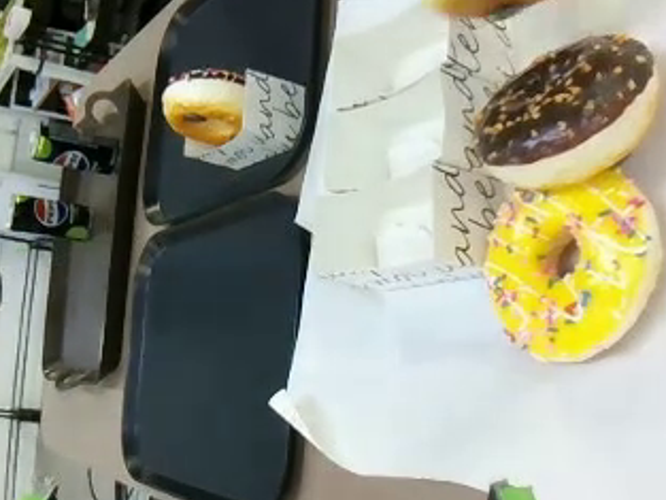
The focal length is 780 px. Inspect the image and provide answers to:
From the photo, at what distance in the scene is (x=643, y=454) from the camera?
12.23 inches

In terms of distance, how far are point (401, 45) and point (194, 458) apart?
1.285ft

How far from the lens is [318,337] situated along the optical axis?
47.6cm

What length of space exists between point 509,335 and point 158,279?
467 millimetres

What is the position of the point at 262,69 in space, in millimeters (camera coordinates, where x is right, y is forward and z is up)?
(-56, 632, 151)

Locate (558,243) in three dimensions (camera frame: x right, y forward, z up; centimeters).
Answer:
(10.2, 34.2, 0.4)

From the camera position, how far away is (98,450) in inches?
33.28

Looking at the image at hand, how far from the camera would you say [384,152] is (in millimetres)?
442

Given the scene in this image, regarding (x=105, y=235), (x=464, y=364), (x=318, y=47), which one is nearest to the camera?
(x=464, y=364)

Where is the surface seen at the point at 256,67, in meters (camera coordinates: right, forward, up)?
(-0.062, 0.640, 0.155)

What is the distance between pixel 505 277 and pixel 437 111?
99mm

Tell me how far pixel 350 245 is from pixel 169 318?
0.319 metres

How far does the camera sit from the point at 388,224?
0.429m

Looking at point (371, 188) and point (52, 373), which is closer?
point (371, 188)

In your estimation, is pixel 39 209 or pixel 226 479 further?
pixel 39 209

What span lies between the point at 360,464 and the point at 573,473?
137 mm

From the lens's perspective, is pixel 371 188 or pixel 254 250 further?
pixel 254 250

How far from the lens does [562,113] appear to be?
0.303 metres

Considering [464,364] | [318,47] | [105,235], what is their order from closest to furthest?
[464,364]
[318,47]
[105,235]

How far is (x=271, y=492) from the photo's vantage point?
0.550 meters

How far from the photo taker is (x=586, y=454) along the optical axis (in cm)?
33.5

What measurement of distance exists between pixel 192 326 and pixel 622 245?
447 mm

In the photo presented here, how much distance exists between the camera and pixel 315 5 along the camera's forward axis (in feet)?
1.897
